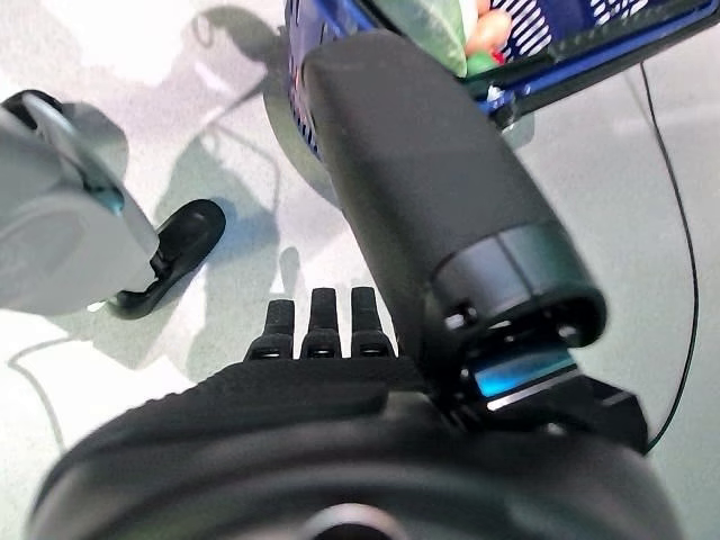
| greater camera distance (the surface at (217,294), the surface at (702,452)) | The surface at (702,452) |
| the surface at (665,87) z distance from camera | 80cm |
| estimated 3D distance, the surface at (277,158) to the surface at (583,52) | 40cm |
| Euclidean distance the surface at (133,170) to the surface at (217,294) | 20cm |
